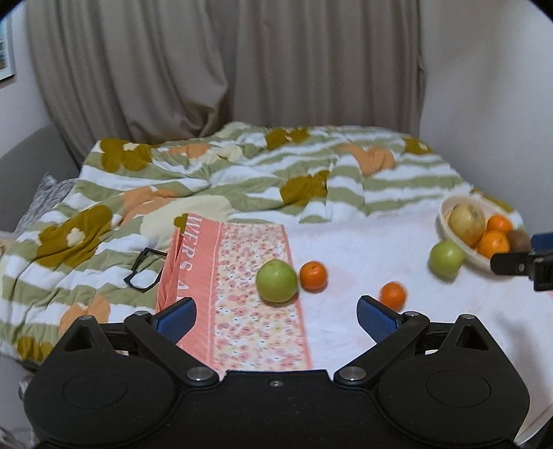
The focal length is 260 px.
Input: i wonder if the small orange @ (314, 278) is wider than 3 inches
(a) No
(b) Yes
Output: a
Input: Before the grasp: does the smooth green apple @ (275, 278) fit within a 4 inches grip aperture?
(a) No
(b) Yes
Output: b
